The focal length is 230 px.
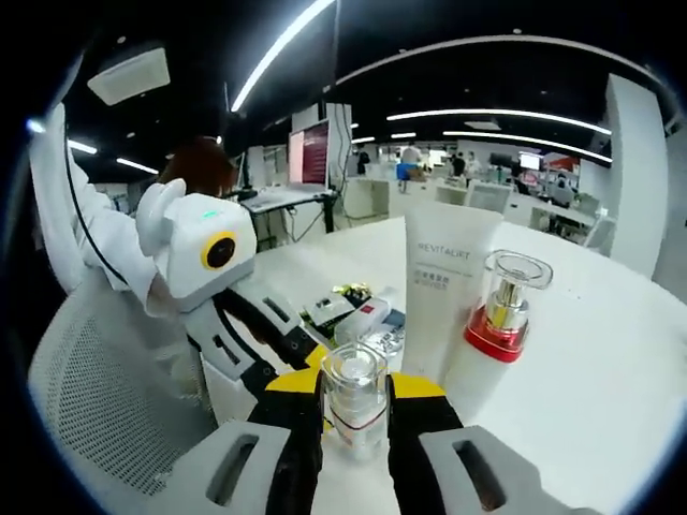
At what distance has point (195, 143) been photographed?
45.0 centimetres

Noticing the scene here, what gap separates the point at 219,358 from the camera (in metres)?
0.122

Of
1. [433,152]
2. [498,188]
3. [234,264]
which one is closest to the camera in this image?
[234,264]

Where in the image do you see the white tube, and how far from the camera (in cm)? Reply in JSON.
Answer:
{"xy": [446, 284], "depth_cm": 13.1}

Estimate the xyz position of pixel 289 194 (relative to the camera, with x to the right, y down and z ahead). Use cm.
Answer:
(-23.7, -25.6, 73.9)

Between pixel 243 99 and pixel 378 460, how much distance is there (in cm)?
415.1

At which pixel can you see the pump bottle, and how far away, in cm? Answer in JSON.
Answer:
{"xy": [502, 311], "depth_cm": 9.9}

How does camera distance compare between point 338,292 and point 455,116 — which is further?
point 455,116

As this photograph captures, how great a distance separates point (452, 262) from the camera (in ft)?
0.413

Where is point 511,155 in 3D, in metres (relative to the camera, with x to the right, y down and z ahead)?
(3.498, -2.564, 3.798)

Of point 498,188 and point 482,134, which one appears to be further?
point 482,134

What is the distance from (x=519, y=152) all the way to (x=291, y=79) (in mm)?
5273

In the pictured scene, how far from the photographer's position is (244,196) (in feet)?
2.579

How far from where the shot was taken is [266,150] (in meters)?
4.452

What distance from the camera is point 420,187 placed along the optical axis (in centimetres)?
262.2

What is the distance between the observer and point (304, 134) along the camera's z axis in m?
0.737

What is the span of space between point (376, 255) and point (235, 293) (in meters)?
0.419

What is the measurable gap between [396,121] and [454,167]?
176.5 cm

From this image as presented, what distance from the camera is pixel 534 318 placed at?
0.954 ft

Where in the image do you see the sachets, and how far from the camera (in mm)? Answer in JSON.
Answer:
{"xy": [354, 313], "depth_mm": 284}
